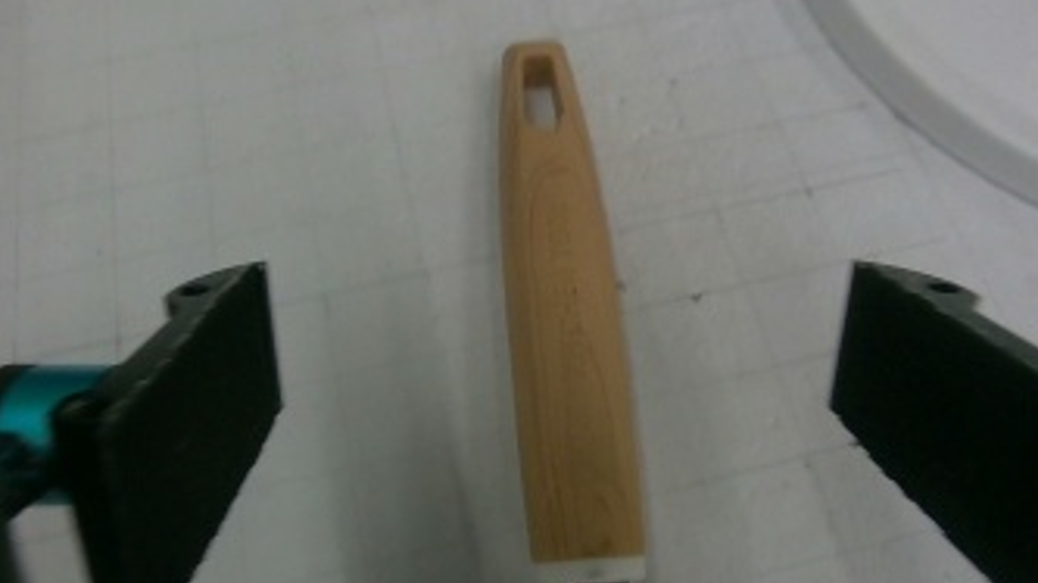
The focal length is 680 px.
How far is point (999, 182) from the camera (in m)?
0.16
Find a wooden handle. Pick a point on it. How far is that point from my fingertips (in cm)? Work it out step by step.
Where the fingertips would meet: pixel (536, 306), depth ≈ 11.2 cm
Wooden handle: pixel (562, 303), depth ≈ 13.5 cm
Forward = object depth - fingertip depth = 13.5 - 11.2 = 2.3 cm
Right of the fingertips ≈ 0.7 cm
Down from the fingertips ≈ 0.1 cm
Straight-line distance = √(forward² + right² + down²) = √(2.3² + 0.7² + 0.1²) = 2.4 cm
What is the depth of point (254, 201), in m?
0.17
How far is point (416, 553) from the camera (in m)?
0.14
